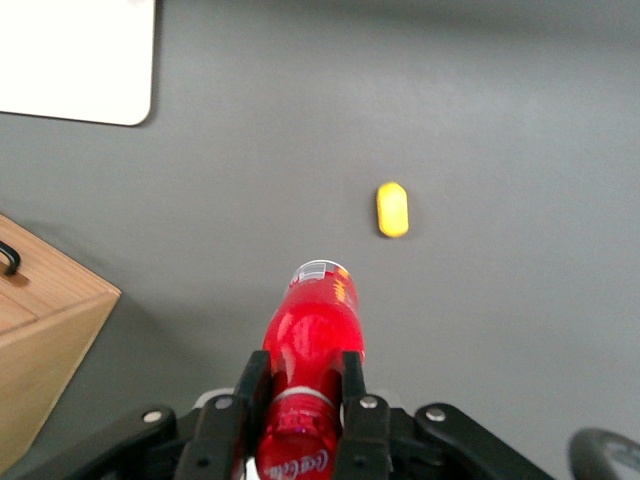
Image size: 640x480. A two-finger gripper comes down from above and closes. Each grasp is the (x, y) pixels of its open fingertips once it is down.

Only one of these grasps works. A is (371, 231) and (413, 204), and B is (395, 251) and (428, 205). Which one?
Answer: A

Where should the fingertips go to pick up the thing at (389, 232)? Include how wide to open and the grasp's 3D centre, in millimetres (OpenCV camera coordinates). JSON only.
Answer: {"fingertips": [[370, 210], [410, 207]], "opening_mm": 63, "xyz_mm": [103, -50, 610]}

